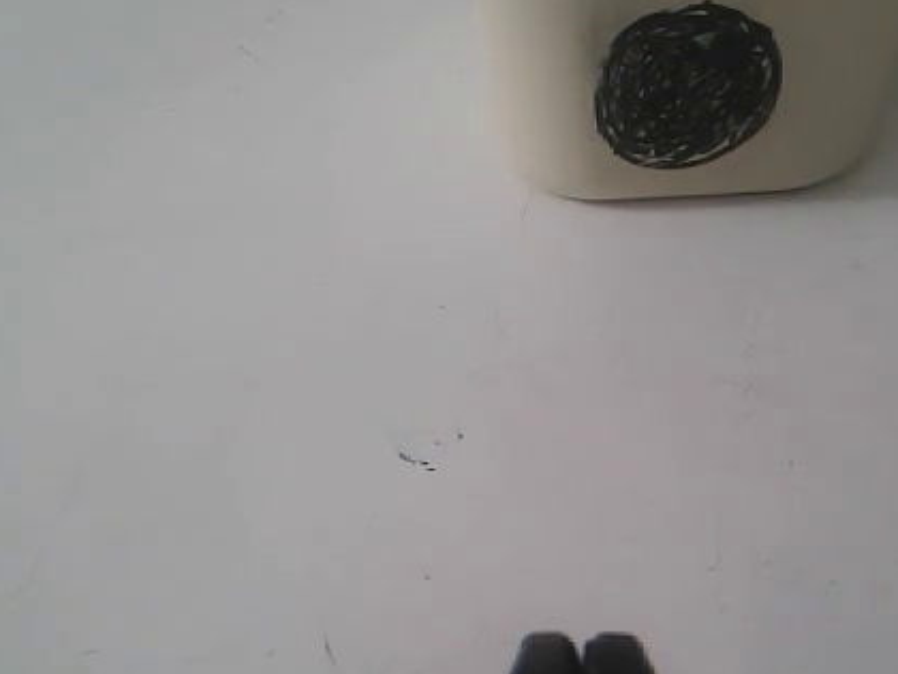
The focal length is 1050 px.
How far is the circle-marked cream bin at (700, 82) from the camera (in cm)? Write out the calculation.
True size: about 15.1 cm
Edge pixels: (494, 81), (888, 81)
Size in pixels = 888 - 494 = 394 px
Depth = focal length * true size / size in pixels = 1050 * 15.1 / 394 = 40.2 cm
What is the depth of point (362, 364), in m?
0.36
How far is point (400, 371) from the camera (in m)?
0.36
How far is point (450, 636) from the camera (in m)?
0.27
